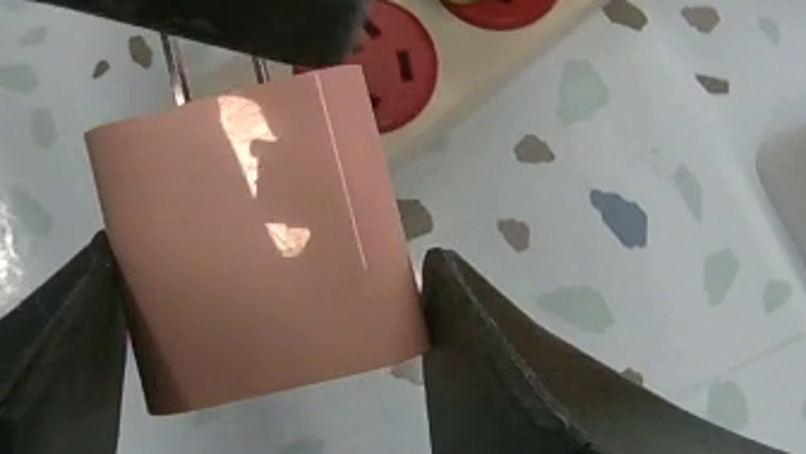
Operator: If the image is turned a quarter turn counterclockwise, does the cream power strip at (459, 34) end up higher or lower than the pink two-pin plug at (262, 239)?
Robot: higher
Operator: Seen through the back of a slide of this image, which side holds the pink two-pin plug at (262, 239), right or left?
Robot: right
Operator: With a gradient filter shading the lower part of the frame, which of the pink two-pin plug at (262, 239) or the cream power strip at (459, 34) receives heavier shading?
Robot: the pink two-pin plug
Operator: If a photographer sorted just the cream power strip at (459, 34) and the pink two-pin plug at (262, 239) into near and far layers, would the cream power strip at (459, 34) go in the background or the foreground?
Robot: the background
